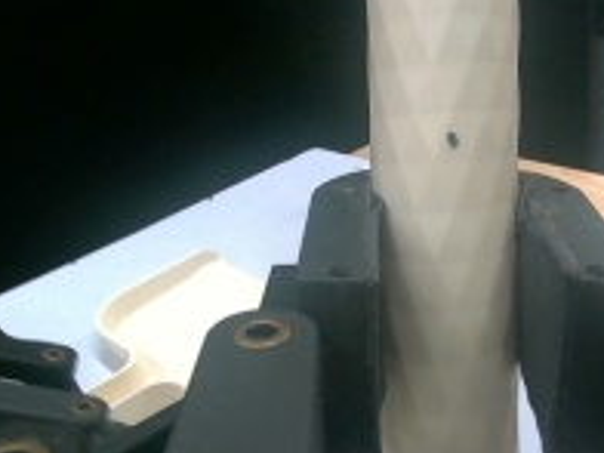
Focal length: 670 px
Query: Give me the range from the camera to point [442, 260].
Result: 8.9 cm.
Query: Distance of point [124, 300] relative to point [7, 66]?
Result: 42.6 cm.
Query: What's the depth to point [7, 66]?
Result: 74.6 cm.
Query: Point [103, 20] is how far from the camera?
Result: 80.4 cm.
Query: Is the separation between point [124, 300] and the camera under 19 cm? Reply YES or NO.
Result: NO.
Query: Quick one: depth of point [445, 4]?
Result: 8.6 cm.
